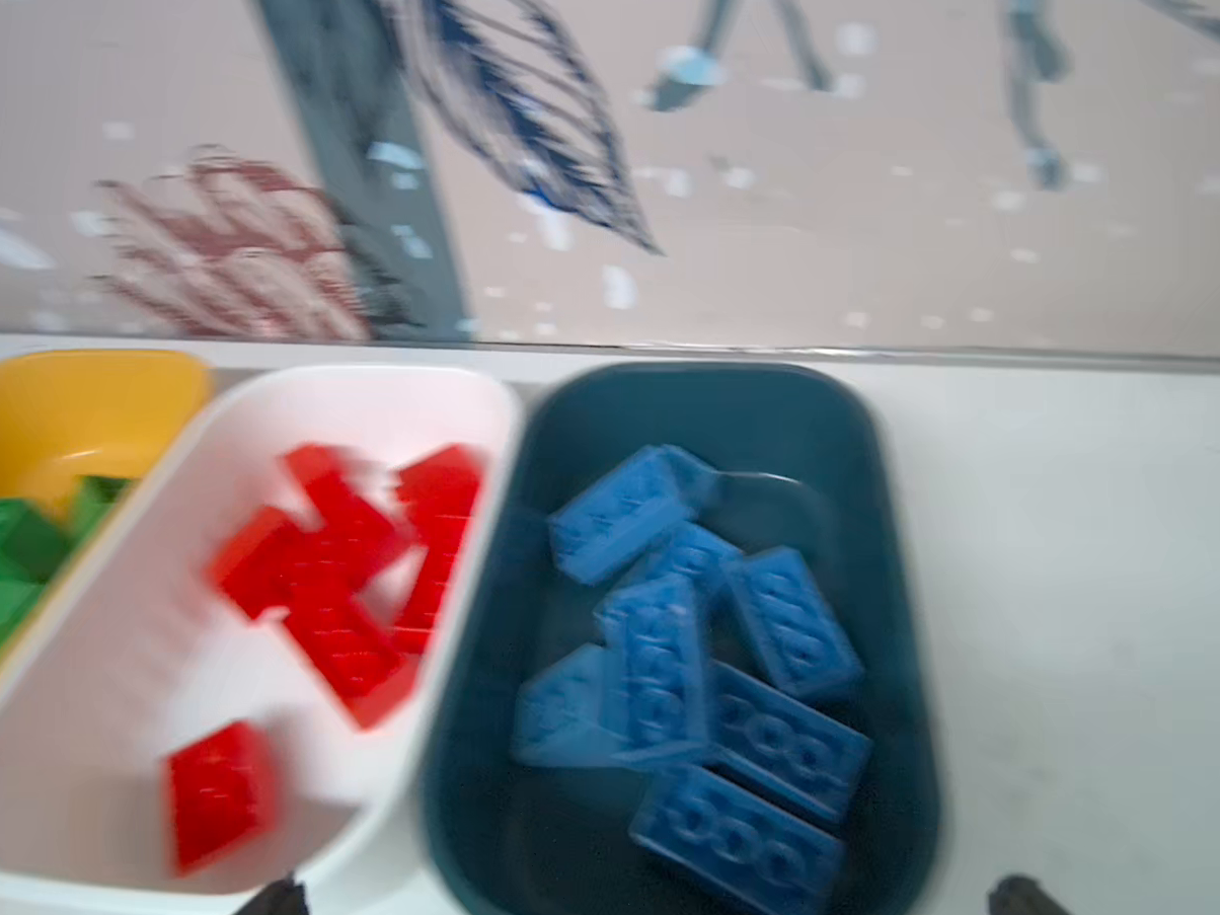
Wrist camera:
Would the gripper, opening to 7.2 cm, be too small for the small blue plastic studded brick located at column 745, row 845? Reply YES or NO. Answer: NO
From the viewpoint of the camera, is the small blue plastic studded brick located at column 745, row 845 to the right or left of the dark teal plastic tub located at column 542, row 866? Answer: right
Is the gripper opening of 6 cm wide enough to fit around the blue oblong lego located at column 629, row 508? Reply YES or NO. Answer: YES
